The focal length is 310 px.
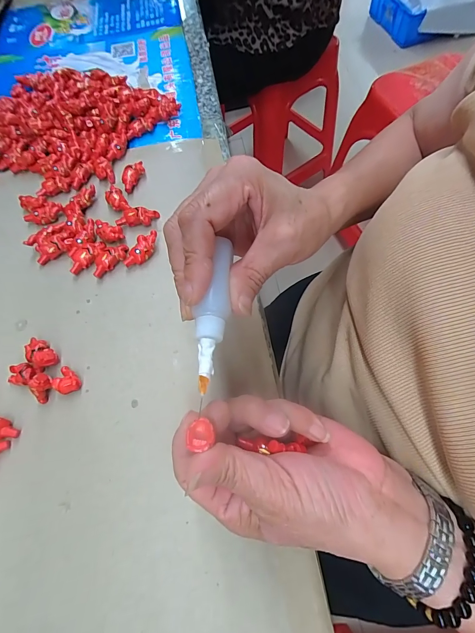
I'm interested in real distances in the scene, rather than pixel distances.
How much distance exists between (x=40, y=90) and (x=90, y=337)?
37.2 cm

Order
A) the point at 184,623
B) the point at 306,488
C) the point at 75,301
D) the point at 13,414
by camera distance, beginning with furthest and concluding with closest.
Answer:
the point at 75,301 → the point at 13,414 → the point at 184,623 → the point at 306,488

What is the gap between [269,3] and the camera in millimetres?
674

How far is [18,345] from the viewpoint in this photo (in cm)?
27.8

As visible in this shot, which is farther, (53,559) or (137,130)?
(137,130)

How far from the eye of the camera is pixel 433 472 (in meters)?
0.19

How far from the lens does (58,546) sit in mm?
215

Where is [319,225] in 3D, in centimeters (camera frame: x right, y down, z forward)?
(5.2, -5.7, 19.8)

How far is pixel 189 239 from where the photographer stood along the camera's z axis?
0.16m

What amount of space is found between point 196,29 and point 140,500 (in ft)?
2.08

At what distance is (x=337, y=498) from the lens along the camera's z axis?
0.517ft

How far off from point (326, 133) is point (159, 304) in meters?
1.18

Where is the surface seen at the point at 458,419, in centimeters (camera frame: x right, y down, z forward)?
(13.0, 6.1, 18.5)

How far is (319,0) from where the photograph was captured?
695mm

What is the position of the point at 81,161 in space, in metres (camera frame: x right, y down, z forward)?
(-0.174, -0.173, 0.350)

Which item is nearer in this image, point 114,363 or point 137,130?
point 114,363

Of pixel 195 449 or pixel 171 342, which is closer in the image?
pixel 195 449

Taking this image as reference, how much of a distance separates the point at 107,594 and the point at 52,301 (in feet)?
0.76

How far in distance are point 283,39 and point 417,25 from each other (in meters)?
1.36

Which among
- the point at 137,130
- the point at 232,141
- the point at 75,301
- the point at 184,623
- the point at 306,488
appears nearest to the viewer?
the point at 306,488

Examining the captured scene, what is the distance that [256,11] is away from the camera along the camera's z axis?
707mm

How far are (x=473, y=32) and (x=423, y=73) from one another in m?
1.36

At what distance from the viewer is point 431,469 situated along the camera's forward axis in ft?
0.64
